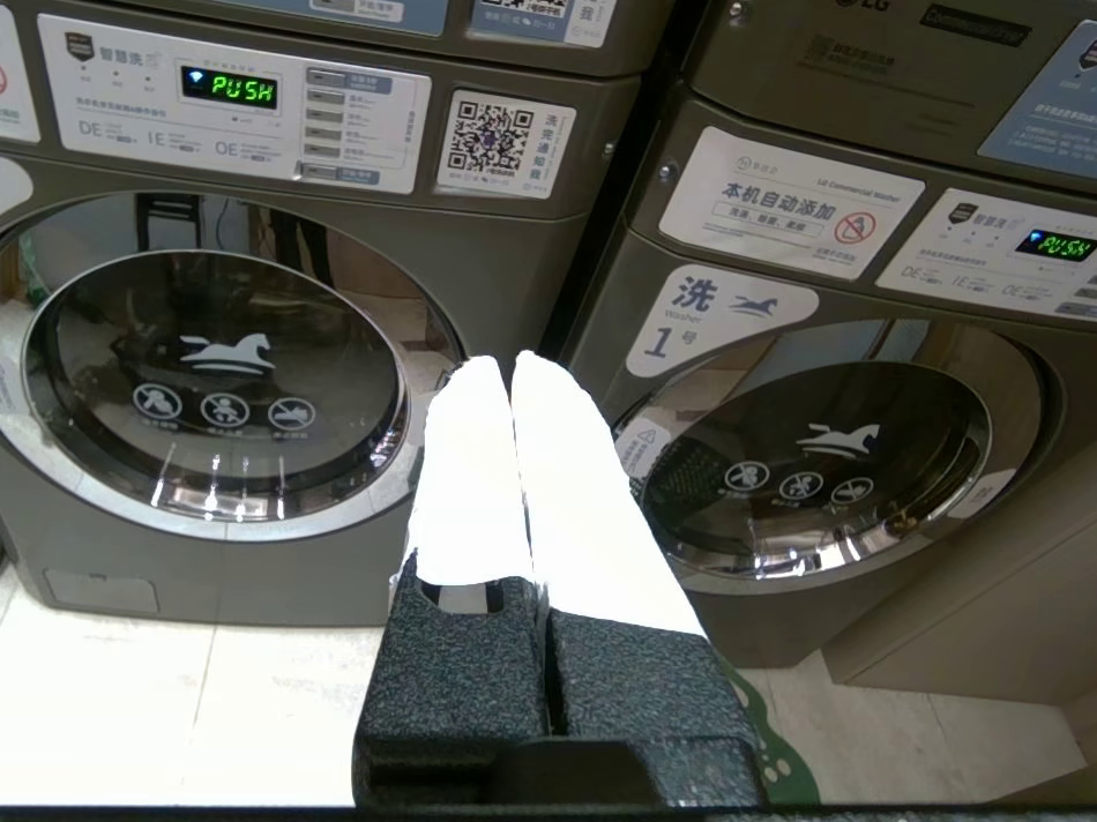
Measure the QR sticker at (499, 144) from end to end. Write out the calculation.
True span: about 9.6 cm
Edges: (448, 136), (560, 155)
Apparent span = sqrt((560 - 448)^2 + (155 - 136)^2) = 114 px
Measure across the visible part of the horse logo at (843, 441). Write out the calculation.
True span: about 9.0 cm
Edges: (797, 441), (871, 441)
Apparent span = 871 - 797 = 74 px
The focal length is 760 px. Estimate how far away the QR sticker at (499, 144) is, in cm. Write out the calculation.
Depth = focal length * true span / apparent span = 760 * 9.6 / 114 = 64.0 cm
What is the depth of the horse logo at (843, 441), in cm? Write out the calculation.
Depth = focal length * true span / apparent span = 760 * 9.0 / 74 = 92.4 cm
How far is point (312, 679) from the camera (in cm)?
122.9
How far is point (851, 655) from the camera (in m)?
1.355
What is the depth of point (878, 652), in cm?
130.8
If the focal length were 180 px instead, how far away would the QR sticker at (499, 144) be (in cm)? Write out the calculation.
Depth = focal length * true span / apparent span = 180 * 9.6 / 114 = 15.2 cm
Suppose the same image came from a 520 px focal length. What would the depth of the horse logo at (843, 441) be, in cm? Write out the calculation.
Depth = focal length * true span / apparent span = 520 * 9.0 / 74 = 63.2 cm
